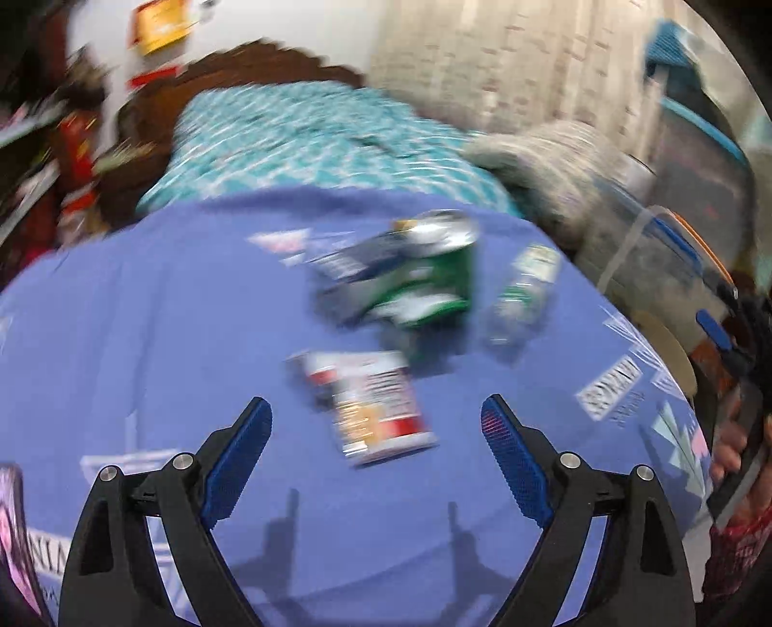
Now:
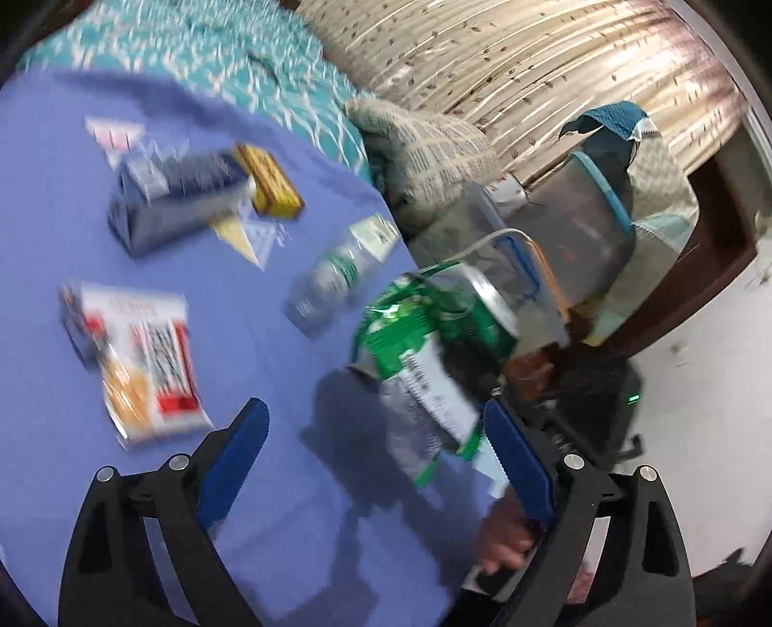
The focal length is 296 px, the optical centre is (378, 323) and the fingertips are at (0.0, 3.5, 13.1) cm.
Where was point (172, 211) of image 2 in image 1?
[369, 287]
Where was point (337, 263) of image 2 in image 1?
[513, 296]
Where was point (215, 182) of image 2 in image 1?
[393, 256]
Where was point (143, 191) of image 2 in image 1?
[340, 277]
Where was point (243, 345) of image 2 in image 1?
[451, 378]
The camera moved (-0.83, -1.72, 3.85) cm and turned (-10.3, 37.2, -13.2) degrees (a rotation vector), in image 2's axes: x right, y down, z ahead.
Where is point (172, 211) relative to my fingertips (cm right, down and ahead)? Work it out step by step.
Same point in image 1: (369, 287)
Lens distortion: too large to triangulate
Depth ≈ 14.8 cm
Right of the camera ≈ -13.4 cm
Down from the camera ≈ -7.3 cm
From the fingertips = (right, down, depth) − fingertips = (-13.4, -7.3, 14.8) − (0.0, 3.5, 13.1) = (-13.4, -10.8, 1.7) cm
Between the fingers? no
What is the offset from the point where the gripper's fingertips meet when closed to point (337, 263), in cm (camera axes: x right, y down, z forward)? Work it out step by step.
Same point in image 1: (513, 296)
Lens distortion: too large to triangulate
Depth ≈ 23.4 cm
Right of the camera ≈ -3.4 cm
Down from the camera ≈ -4.8 cm
From the fingertips = (right, down, depth) − fingertips = (-3.4, -4.8, 23.4) − (0.0, 3.5, 13.1) = (-3.4, -8.3, 10.3) cm
Between the fingers? no
